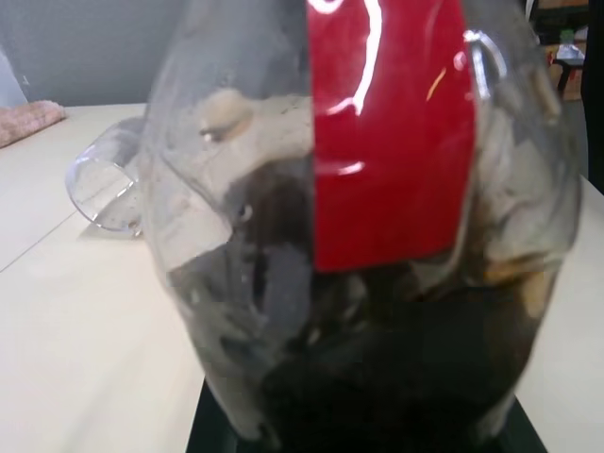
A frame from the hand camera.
Please tell me whether the point at 27,89 or the point at 316,221 is farther from the camera.
Answer: The point at 27,89.
I need to know which of the point at 317,245 and the point at 527,432 is farther from the camera.
Answer: The point at 317,245.
what depth is the point at 545,373 at
Measure in inches.
Answer: 6.2 inches.
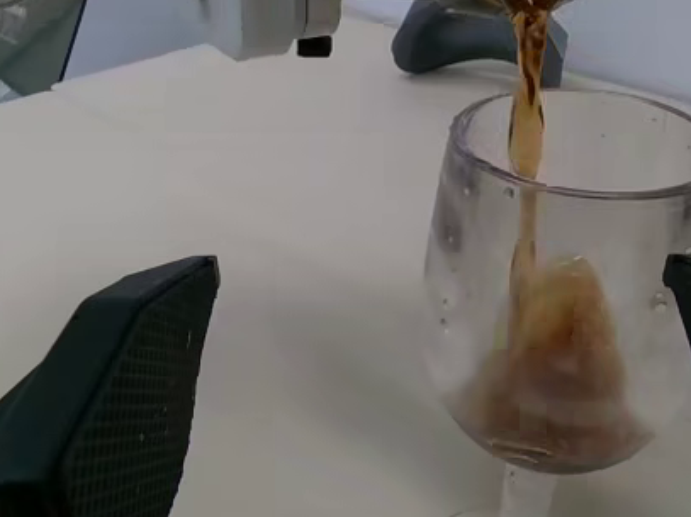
I need to know which of the point at 432,509 and the drink @ 527,102 is farther from the camera.
Answer: The point at 432,509.
what depth is the point at 516,448 at
Measure in inches.
Answer: 6.6 inches.
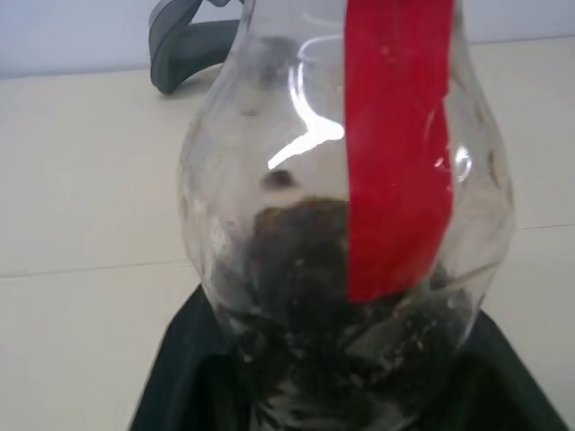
I need to know which of the point at 101,289 and the point at 491,321 is farther from the camera.
Answer: The point at 101,289.
what depth is the point at 38,270 at
Measure in inches.
Answer: 7.7 inches.
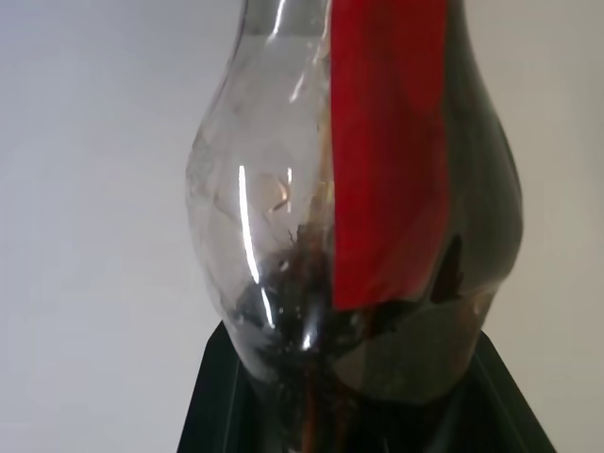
what depth is the point at 211,397 at
Measure in inches.
Answer: 2.5 inches.
